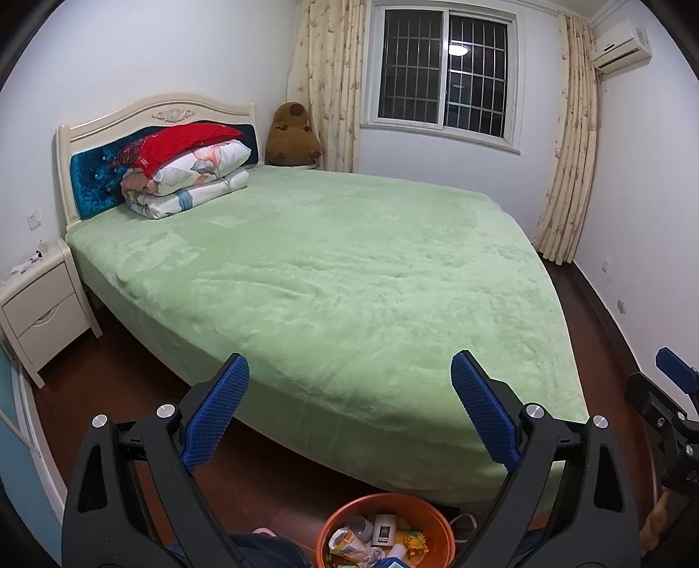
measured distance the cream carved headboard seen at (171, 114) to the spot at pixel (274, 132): 112 cm.
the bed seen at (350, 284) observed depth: 53 cm.
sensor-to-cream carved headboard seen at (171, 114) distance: 122 cm.
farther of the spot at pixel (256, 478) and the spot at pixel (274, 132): The spot at pixel (274, 132).
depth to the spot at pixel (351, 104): 210 cm.
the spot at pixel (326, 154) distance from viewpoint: 242 cm.
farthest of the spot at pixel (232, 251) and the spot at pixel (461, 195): The spot at pixel (461, 195).
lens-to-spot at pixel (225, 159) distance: 119 cm.
